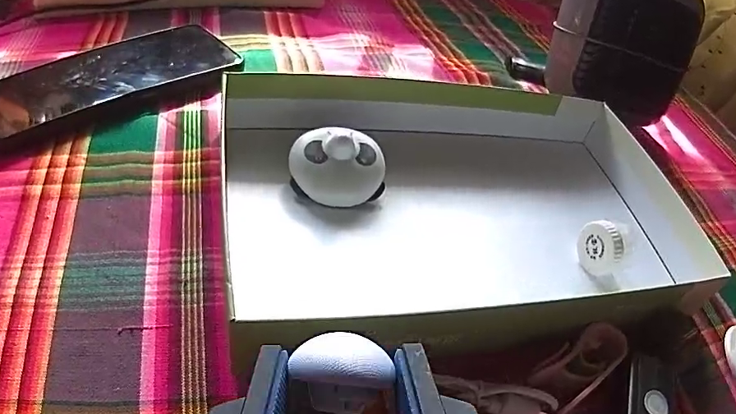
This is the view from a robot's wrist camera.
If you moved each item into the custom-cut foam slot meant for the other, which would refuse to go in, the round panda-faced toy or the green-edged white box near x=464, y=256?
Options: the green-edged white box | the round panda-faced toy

the green-edged white box

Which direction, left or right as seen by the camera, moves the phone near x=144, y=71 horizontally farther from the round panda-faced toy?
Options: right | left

left

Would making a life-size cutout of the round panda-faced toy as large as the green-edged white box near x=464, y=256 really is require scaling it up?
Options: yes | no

yes

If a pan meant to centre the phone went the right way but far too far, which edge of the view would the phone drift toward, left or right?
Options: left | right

right

